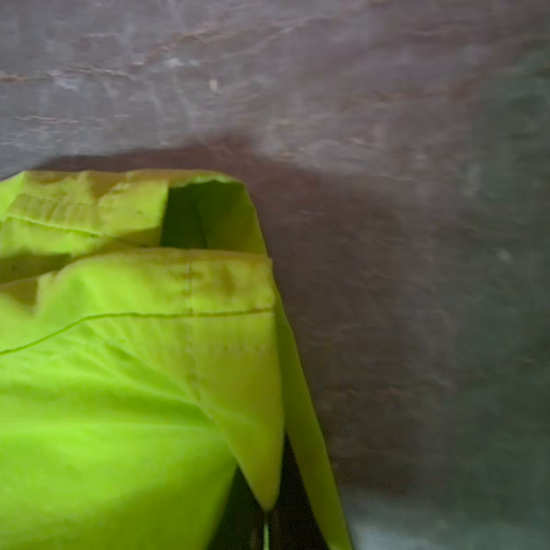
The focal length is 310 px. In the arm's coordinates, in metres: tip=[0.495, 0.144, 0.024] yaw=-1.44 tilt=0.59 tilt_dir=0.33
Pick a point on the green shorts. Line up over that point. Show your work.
Green shorts: at (40, 381)
Where the gripper would land: (260, 432)
Gap right in the picture ≈ -0.067 m
Gap up in the picture ≈ 0.018 m
Picture right, in the arm's axes = (cos(yaw), sin(yaw)) = (cos(-1.44), sin(-1.44)) = (0.130, -0.991)
Picture up, in the arm's axes = (-sin(yaw), cos(yaw)) = (0.991, 0.130)
Move = gap right × picture right + gap up × picture up = -0.067 × (0.130, -0.991) + 0.018 × (0.991, 0.130) = (0.009, 0.069) m
Target = tip + move = (0.495, 0.144) + (0.009, 0.069) = (0.504, 0.213) m
Length of the move = √(0.009² + 0.069²) = 0.070 m
Lined up before the move (within 0.02 m)? 0.070 ≥ 0.02, so no
